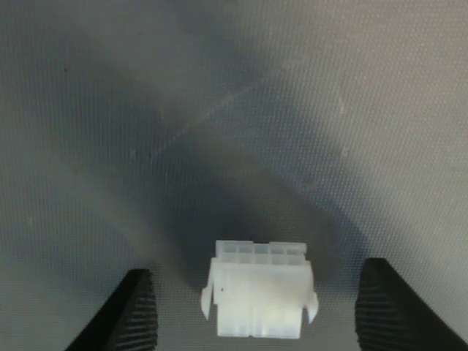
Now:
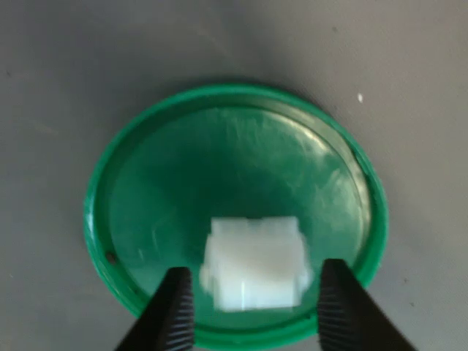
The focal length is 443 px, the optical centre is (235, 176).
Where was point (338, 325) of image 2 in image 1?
on the gripper
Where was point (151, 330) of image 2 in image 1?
on the gripper
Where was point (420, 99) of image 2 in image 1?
out of view
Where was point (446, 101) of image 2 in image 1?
out of view
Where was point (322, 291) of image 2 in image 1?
on the gripper
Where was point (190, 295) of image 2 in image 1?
on the gripper
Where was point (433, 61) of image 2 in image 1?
out of view
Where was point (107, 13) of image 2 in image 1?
out of view
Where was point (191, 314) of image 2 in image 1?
on the gripper
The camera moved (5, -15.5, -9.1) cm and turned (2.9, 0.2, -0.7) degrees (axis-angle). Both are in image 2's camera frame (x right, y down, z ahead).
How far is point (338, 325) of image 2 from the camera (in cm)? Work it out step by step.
Match in image 1: it moves with the camera, so can't triangulate
Depth by eye: about 9.3 cm
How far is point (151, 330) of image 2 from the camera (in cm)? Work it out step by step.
Match in image 1: it moves with the camera, so can't triangulate
Depth by eye: about 8.7 cm
